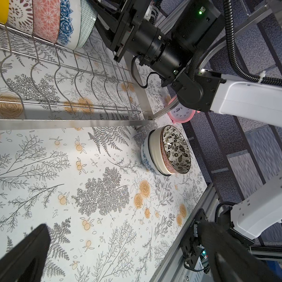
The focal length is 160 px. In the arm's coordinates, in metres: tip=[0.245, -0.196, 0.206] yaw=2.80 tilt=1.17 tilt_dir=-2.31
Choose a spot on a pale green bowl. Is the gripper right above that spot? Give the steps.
Pale green bowl: pixel (86, 26)
Where the gripper would land: (30, 237)
Error right in the picture: about -0.028 m (measured in the arm's xy plane; from this camera angle, the point appears right of the landing spot)
Error up in the picture: about 0.297 m
Picture right, in the arm's axes = (cos(yaw), sin(yaw)) = (cos(2.80), sin(2.80)) = (-0.942, 0.335)
Picture up, in the arm's axes = (-sin(yaw), cos(yaw)) = (-0.335, -0.942)
Move = error right * picture right + error up * picture up = -0.028 * (-0.942, 0.335) + 0.297 * (-0.335, -0.942) = (-0.073, -0.289) m
Goal = tip + move = (0.245, -0.196) + (-0.073, -0.289) = (0.172, -0.485) m
Length of the move = sqrt((-0.073)^2 + (-0.289)^2) = 0.298 m
Lined up (within 0.02 m)? 0.298 >= 0.02, so no
